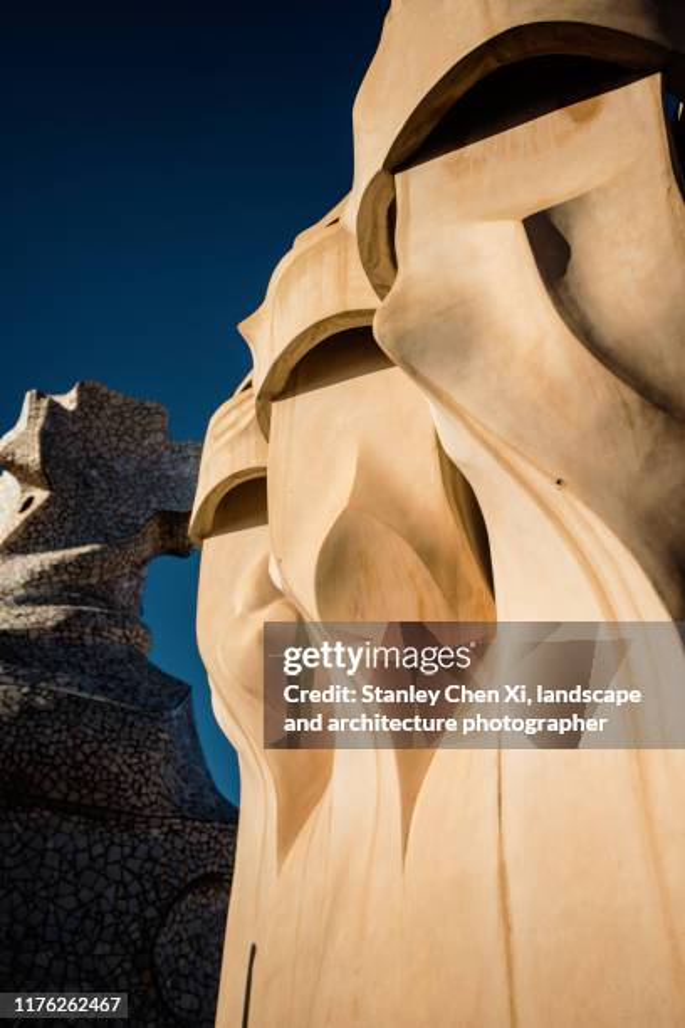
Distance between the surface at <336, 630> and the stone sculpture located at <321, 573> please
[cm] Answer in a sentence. The stone sculpture located at <321, 573> lies at a distance from the surface at <336, 630> of about 18.9 cm.
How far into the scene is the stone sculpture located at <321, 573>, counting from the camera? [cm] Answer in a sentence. From where the picture was taken, the stone sculpture located at <321, 573> is about 430.6 cm away.
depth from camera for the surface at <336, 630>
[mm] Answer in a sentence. The surface at <336, 630> sits 4302 mm from the camera.
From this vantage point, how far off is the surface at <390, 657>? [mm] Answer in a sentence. The surface at <390, 657> lies at roughly 4206 mm from the camera.
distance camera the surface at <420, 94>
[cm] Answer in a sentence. The distance from the camera to the surface at <420, 94> is 380.8 cm.
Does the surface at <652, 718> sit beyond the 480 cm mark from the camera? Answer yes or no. no
